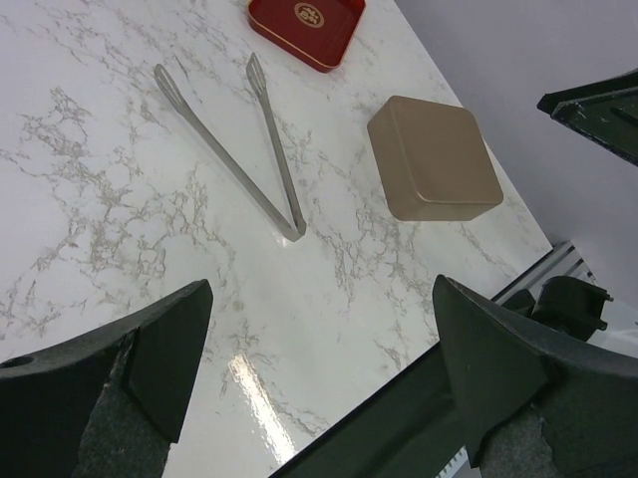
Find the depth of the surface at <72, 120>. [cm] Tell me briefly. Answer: The camera sees the surface at <72, 120> at a depth of 43 centimeters.
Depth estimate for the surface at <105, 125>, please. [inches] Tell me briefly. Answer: The camera is separated from the surface at <105, 125> by 18 inches.
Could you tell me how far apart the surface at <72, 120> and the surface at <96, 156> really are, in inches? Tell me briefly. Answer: Measured point to point, the surface at <72, 120> and the surface at <96, 156> are 2 inches apart.
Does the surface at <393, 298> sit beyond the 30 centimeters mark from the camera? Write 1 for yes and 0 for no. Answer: 1
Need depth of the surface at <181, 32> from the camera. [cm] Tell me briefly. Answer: The camera is separated from the surface at <181, 32> by 54 centimeters.
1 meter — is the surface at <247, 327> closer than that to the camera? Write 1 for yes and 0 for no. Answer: 1
